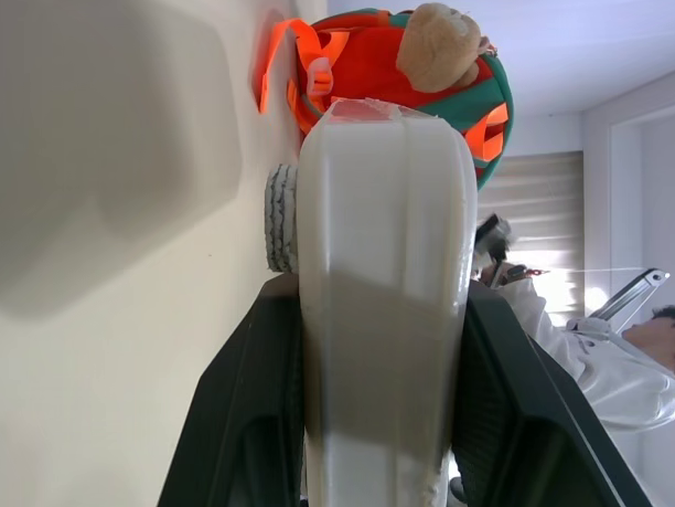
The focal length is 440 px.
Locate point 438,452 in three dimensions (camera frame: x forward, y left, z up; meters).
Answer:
(0.071, -0.017, -0.033)

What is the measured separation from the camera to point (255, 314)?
71mm

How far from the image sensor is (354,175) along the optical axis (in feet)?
0.21

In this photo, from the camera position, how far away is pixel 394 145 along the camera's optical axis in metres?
0.07

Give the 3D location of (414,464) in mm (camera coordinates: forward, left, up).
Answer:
(72, -13, -35)

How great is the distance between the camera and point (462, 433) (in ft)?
0.23

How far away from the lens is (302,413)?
7.1cm

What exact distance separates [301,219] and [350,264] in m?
0.01

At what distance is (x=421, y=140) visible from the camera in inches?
2.60

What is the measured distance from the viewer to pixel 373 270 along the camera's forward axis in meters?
0.07

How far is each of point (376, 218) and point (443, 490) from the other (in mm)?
50

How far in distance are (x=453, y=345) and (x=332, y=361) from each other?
0.062 feet

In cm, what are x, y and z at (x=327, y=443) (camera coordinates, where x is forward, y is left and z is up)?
(7.2, 0.2, -3.2)

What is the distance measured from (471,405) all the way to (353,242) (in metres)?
0.03

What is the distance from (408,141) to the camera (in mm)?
66

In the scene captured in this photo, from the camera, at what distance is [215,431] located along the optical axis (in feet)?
0.19
